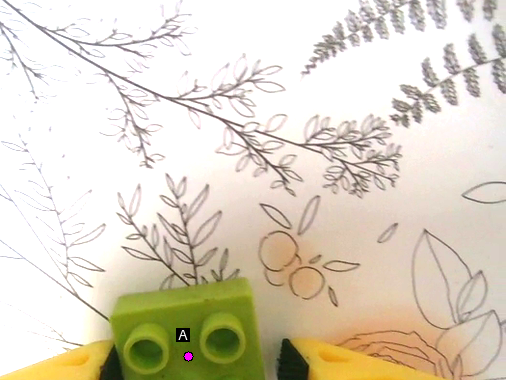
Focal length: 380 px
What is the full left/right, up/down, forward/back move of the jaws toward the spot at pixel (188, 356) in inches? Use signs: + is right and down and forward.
[-0.2, -0.3, -0.3]
